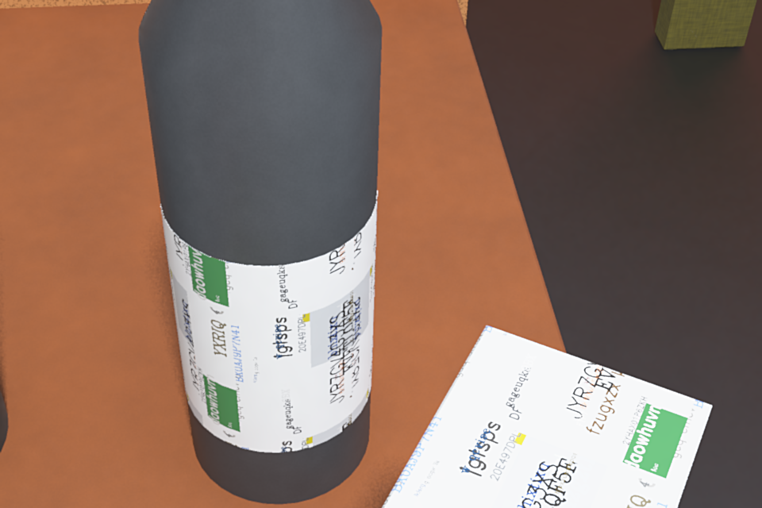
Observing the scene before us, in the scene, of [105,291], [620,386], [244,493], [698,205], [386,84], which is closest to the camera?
[620,386]

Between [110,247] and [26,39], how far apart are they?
0.238m

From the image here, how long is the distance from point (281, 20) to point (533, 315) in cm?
30.5

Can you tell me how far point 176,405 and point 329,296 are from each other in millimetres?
162

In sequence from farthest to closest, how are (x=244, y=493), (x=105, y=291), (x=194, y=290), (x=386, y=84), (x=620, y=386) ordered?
(x=386, y=84), (x=105, y=291), (x=244, y=493), (x=194, y=290), (x=620, y=386)

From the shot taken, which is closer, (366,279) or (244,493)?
(366,279)

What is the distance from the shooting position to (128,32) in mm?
841

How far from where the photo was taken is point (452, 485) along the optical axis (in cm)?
28.8

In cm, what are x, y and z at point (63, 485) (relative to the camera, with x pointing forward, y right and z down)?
(55.2, -15.1, 11.0)

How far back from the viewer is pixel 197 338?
0.487 metres

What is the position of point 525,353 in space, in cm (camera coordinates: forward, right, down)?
(32.1, 4.0, 2.8)

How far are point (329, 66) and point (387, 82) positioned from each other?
16.28 inches

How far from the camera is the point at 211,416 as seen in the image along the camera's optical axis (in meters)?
0.518

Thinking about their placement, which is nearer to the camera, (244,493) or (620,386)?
(620,386)

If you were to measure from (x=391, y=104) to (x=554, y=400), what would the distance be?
1.634ft

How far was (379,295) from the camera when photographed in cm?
65.1

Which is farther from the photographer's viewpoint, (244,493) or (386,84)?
(386,84)

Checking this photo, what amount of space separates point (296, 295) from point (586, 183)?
1.311 metres

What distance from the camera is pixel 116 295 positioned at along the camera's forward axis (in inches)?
25.43

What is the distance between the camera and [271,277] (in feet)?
1.464

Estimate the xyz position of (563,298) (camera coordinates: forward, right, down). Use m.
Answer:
(1.541, 0.243, 0.058)

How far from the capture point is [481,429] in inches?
11.85

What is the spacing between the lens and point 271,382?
48.8cm
